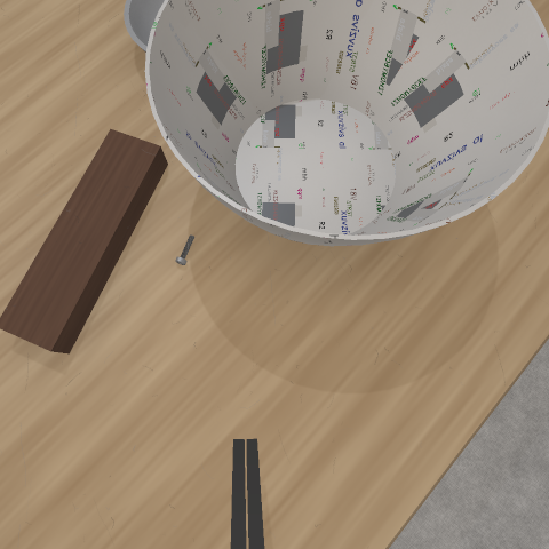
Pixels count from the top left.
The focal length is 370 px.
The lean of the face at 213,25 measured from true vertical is 19°.
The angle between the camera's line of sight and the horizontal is 74°.
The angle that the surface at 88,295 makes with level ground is 89°.
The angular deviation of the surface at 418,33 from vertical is 21°.
